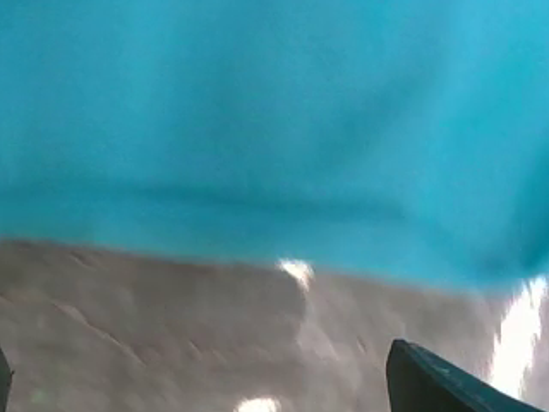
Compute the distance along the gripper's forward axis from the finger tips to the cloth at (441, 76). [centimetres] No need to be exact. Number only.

8

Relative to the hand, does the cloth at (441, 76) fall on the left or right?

right

